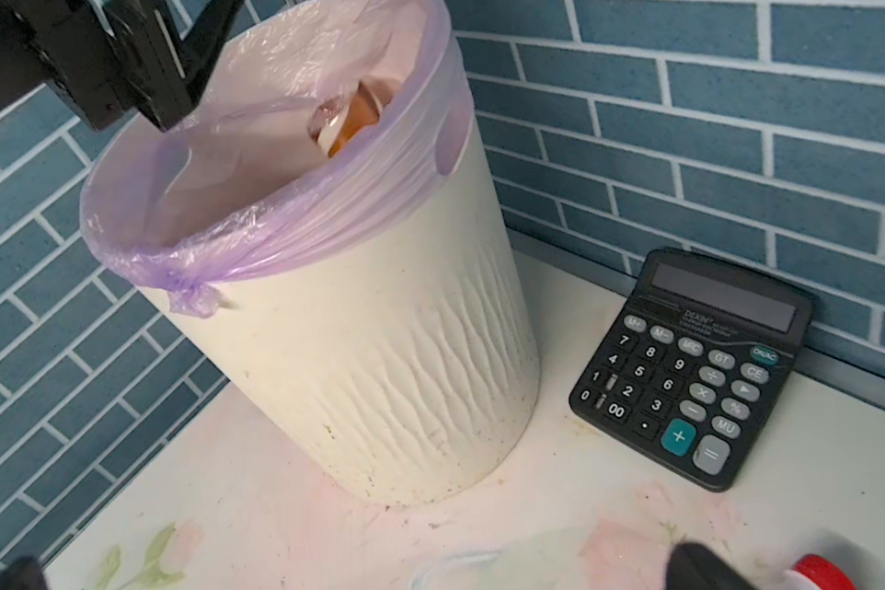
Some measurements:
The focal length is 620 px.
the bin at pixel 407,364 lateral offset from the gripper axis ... right 1.5 inches
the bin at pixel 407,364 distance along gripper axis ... 9.8 inches
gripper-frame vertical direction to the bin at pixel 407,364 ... down
